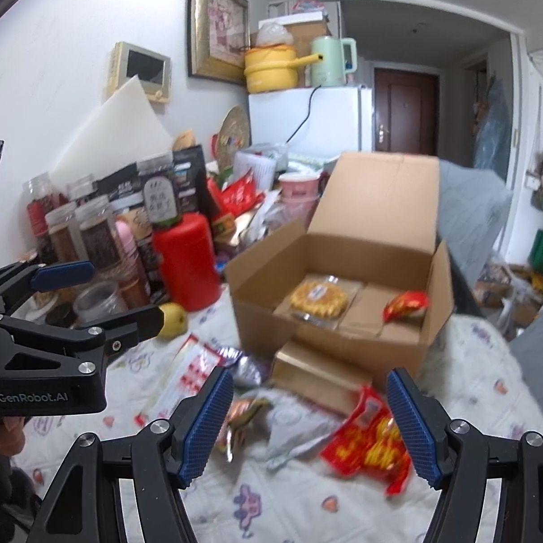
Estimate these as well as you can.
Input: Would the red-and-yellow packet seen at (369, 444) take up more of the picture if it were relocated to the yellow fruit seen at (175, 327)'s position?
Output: no
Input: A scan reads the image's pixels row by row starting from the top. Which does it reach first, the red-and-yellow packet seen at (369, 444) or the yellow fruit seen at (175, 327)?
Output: the yellow fruit
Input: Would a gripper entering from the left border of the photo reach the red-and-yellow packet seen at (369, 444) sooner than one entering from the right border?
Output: no
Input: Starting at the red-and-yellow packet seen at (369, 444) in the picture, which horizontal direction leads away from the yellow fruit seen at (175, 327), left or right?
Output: right
